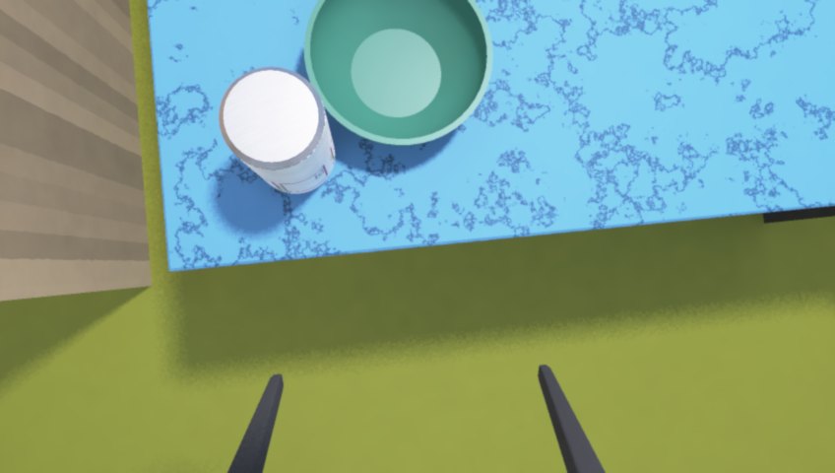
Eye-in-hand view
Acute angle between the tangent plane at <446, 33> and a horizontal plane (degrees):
47
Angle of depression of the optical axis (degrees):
83
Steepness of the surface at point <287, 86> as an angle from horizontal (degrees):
0
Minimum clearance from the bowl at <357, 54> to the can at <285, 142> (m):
0.006
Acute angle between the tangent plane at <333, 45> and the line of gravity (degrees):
40
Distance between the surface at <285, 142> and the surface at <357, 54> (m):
0.163
